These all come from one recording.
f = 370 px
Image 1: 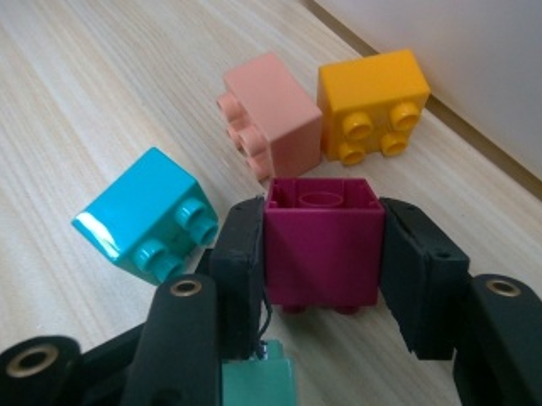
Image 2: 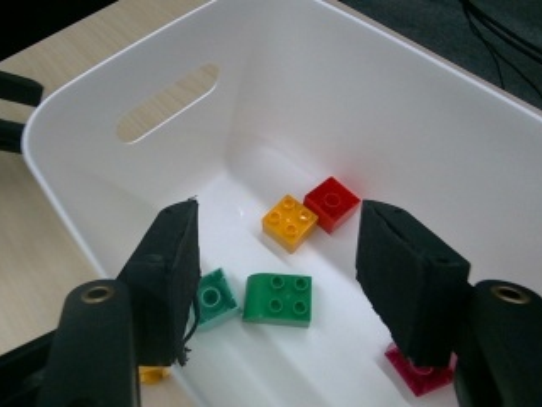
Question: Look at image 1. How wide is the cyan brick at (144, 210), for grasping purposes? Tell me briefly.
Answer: 3.1 cm

